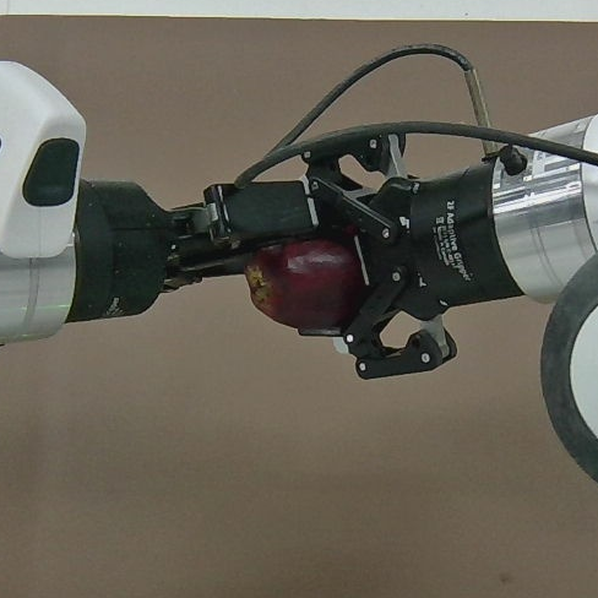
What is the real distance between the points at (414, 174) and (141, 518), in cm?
46.1
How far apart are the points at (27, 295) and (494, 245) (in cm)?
23.4
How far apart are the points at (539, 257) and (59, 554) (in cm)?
64.3
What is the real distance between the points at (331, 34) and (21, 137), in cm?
62.3
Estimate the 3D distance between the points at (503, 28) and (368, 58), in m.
0.153
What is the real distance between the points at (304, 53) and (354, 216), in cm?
50.4
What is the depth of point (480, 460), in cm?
86.3
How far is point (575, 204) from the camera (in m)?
0.386
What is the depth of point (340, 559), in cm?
85.3
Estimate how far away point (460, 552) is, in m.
0.853
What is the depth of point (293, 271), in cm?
50.0
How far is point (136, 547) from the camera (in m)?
0.852
